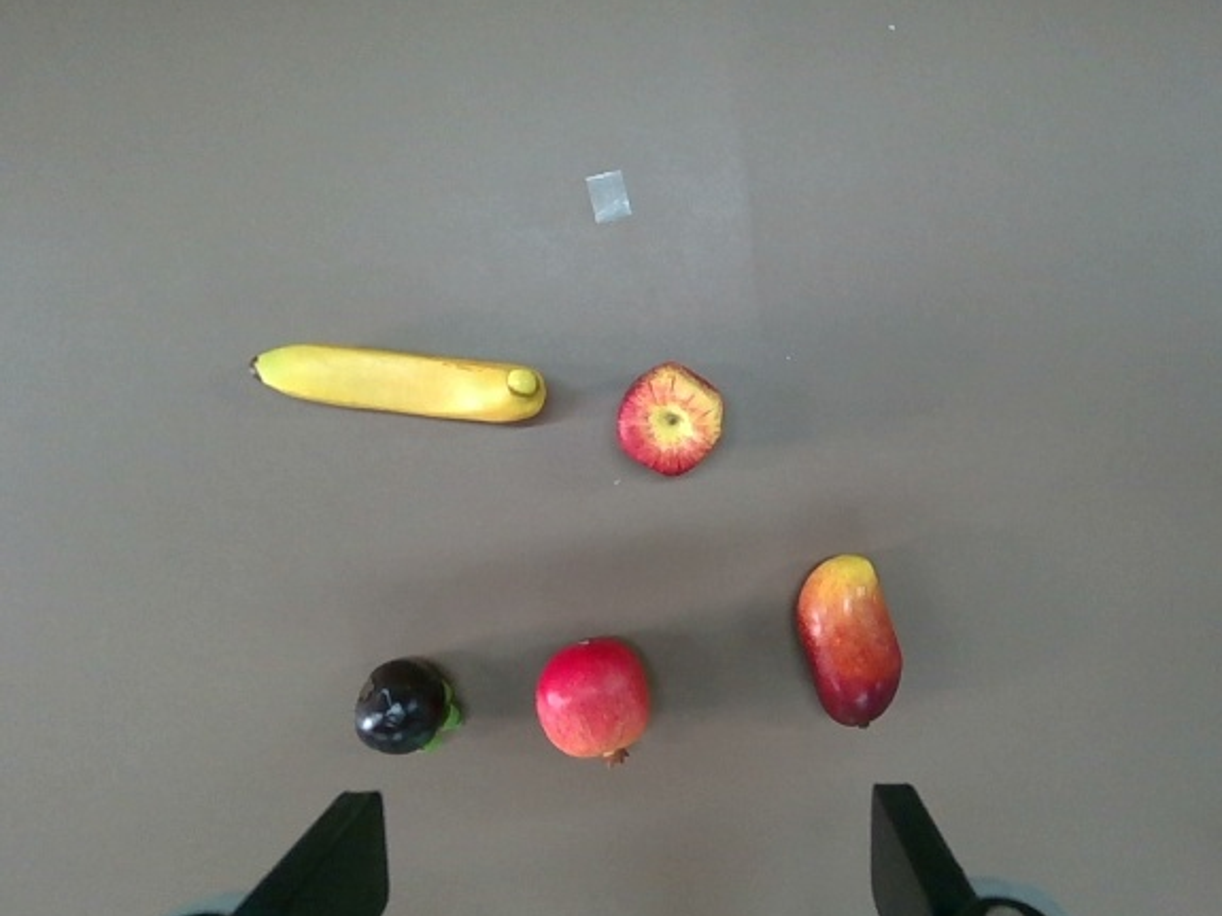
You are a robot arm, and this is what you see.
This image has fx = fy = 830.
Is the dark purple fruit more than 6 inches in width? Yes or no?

no

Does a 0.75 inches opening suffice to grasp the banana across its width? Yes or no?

no

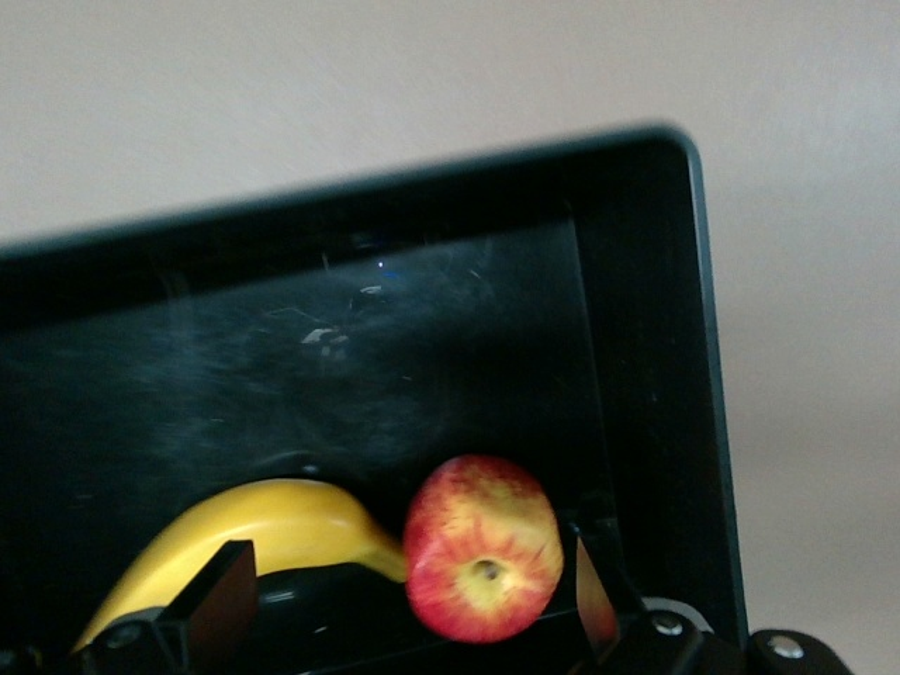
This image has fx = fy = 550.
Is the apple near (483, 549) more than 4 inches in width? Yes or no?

no

